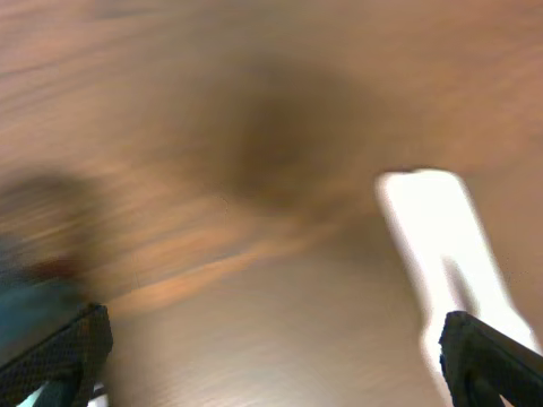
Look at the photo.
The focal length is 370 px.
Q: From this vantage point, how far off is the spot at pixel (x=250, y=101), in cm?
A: 29.0 cm
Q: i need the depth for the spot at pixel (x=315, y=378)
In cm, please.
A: 24.2 cm
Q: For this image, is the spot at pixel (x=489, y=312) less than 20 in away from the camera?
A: yep
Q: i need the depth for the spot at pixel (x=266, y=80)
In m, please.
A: 0.293 m
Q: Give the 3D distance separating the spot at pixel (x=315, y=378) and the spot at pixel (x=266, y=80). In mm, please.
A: 222 mm
